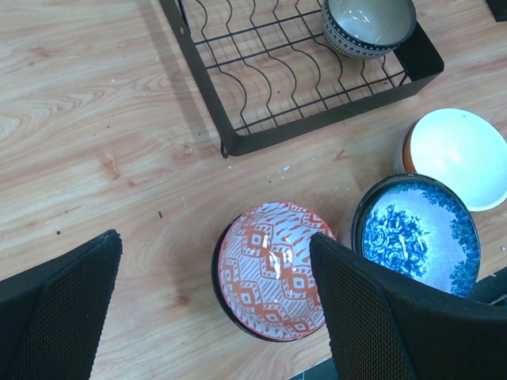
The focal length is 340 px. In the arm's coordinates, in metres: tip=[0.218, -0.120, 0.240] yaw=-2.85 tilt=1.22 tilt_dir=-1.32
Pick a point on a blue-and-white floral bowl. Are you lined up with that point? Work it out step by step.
Blue-and-white floral bowl: at (409, 227)
Where the gripper would land if lowered vertically: (194, 282)
Offset right in the image ≈ 0.215 m
Offset up in the image ≈ 0.055 m
Image right, in the arm's axes = (cos(yaw), sin(yaw)) = (cos(-2.85), sin(-2.85)) = (-0.958, -0.287)
Image up, in the arm's axes = (-sin(yaw), cos(yaw)) = (0.287, -0.958)
Move = offset right × image right + offset up × image up = 0.215 × (-0.958, -0.287) + 0.055 × (0.287, -0.958) = (-0.190, -0.114) m
Target = tip + move = (0.218, -0.120) + (-0.190, -0.114) = (0.028, -0.234) m
Distance to move = √((-0.190)² + (-0.114)²) = 0.222 m
Lined up (within 0.02 m)? 0.222 ≥ 0.02, so no
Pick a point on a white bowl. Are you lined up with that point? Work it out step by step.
White bowl: at (455, 148)
Where the gripper would land if lowered vertically: (194, 282)
Offset right in the image ≈ 0.297 m
Offset up in the image ≈ 0.156 m
Image right, in the arm's axes = (cos(yaw), sin(yaw)) = (cos(-2.85), sin(-2.85)) = (-0.958, -0.287)
Image up, in the arm's axes = (-sin(yaw), cos(yaw)) = (0.287, -0.958)
Move = offset right × image right + offset up × image up = 0.297 × (-0.958, -0.287) + 0.156 × (0.287, -0.958) = (-0.240, -0.235) m
Target = tip + move = (0.218, -0.120) + (-0.240, -0.235) = (-0.022, -0.355) m
Distance to move = √((-0.240)² + (-0.235)²) = 0.336 m
Lined up (within 0.02 m)? 0.336 ≥ 0.02, so no
